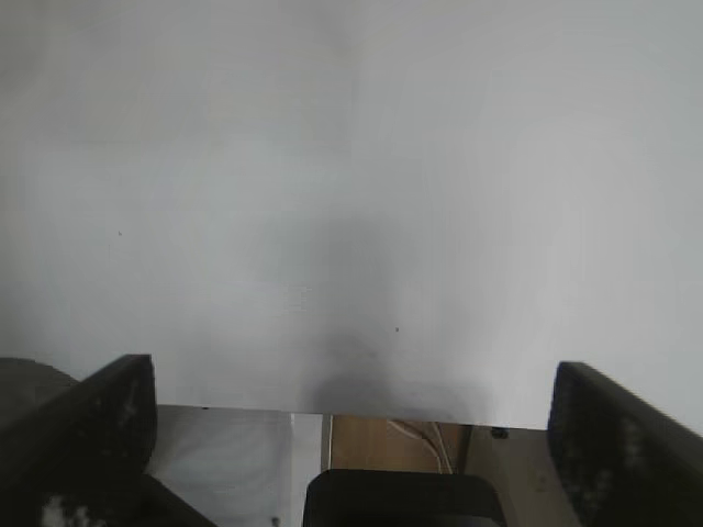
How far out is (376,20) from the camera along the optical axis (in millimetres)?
236

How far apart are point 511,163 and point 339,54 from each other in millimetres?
90

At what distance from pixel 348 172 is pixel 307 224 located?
0.032 meters

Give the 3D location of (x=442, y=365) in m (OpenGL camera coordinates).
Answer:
(0.041, -0.056, -0.292)

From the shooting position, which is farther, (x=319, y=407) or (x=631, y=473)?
(x=319, y=407)

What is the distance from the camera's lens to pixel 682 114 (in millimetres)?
246

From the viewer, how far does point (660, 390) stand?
293 mm

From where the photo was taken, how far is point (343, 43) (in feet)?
0.785

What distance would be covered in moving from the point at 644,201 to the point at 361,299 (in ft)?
0.452

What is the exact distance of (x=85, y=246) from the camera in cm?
27.3

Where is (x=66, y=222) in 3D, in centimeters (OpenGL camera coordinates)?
(-14.1, 1.6, -26.9)

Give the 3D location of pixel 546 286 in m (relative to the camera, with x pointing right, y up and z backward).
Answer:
(0.089, -0.015, -0.275)

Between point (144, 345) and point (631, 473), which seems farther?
point (144, 345)

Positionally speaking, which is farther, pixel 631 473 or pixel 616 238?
pixel 616 238

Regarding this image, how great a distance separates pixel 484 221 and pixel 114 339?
19.6cm

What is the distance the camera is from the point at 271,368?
0.968 feet

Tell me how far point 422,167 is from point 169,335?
0.503ft

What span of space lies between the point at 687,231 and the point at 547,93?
0.093 meters

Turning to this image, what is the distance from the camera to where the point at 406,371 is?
0.294 m

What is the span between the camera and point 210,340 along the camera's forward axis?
290 millimetres

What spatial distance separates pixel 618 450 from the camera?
0.318 ft
